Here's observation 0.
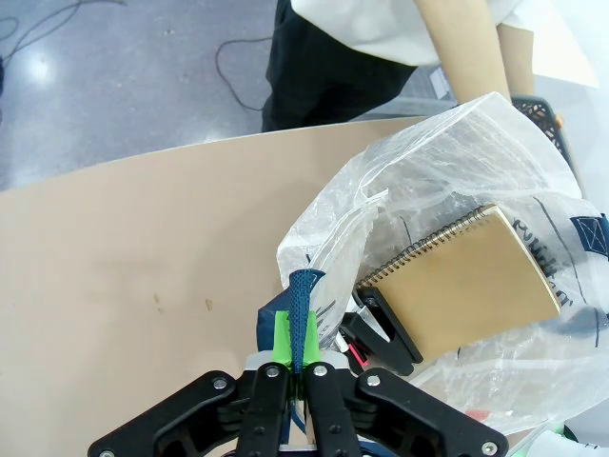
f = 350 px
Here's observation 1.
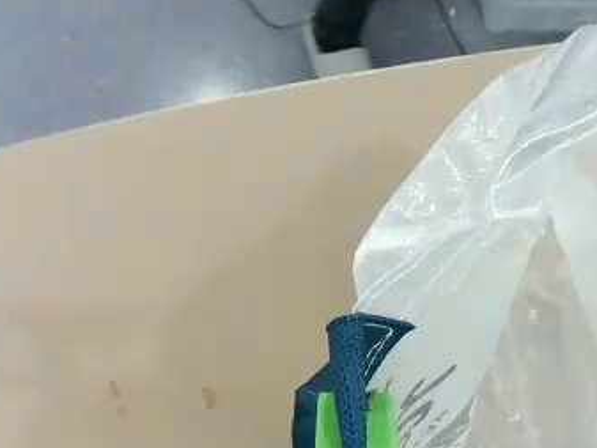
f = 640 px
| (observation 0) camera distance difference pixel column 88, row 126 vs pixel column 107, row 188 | 82 cm. |
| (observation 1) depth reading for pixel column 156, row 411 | 37 cm. |
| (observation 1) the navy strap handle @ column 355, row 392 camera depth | 13 cm. |
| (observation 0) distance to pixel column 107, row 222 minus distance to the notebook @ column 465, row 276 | 7 cm. |
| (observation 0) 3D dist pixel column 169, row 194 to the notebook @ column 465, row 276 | 32 cm. |
